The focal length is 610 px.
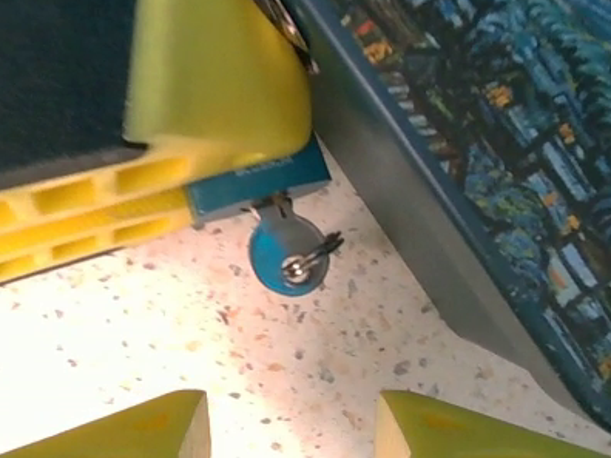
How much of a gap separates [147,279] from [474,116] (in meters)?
0.099

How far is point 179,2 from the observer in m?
0.074

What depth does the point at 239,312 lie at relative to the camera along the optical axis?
0.501 ft

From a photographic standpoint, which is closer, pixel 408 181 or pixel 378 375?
pixel 408 181

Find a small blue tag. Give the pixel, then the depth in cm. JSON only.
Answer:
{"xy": [289, 255], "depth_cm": 10.3}

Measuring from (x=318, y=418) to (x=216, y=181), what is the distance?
0.265ft

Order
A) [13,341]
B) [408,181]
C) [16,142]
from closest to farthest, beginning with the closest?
1. [16,142]
2. [408,181]
3. [13,341]

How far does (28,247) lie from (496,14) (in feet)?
0.247

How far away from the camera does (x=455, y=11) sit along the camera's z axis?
8.1 cm

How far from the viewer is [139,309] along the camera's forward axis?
152 mm

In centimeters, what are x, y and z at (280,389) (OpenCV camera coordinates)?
(-0.6, 4.0, 15.3)

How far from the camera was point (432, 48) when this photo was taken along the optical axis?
0.264ft

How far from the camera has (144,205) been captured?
0.316 ft

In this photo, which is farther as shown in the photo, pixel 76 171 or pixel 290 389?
pixel 290 389

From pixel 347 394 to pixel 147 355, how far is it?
51mm

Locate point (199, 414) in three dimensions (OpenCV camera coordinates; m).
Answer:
(-0.015, 0.026, 0.087)

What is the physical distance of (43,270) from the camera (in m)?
0.109

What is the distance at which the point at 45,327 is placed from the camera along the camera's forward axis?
151 millimetres
